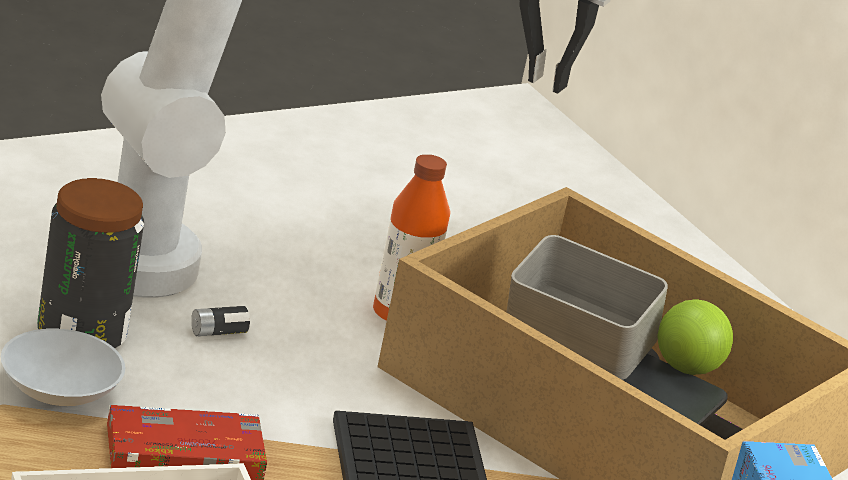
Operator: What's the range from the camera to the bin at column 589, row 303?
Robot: Approx. 265 cm.
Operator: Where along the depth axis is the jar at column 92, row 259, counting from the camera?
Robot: Approx. 249 cm.
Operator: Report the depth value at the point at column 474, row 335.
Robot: Approx. 253 cm.
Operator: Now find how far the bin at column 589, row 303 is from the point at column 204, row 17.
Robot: Approx. 46 cm.
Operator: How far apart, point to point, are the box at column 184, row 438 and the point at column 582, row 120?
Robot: Approx. 88 cm.
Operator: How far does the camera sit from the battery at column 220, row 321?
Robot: Approx. 260 cm.
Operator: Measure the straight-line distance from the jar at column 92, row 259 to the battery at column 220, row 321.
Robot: Approx. 17 cm.
